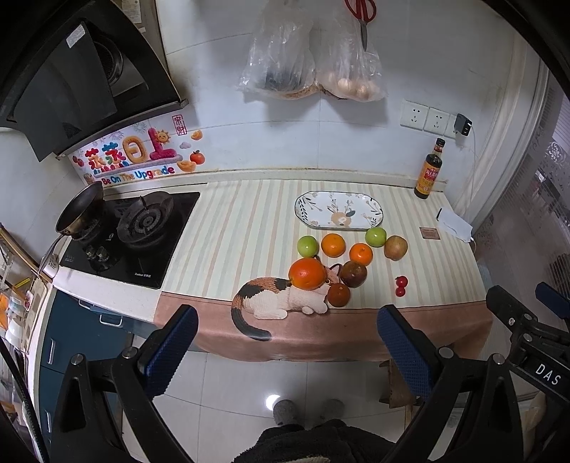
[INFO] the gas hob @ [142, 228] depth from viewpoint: 632 millimetres.
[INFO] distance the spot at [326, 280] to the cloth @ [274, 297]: 133 millimetres.
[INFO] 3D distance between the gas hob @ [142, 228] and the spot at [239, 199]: 358 millimetres.
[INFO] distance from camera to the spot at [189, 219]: 669 millimetres.
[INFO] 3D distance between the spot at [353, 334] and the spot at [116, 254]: 772 millimetres.
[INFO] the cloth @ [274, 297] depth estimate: 499 millimetres.
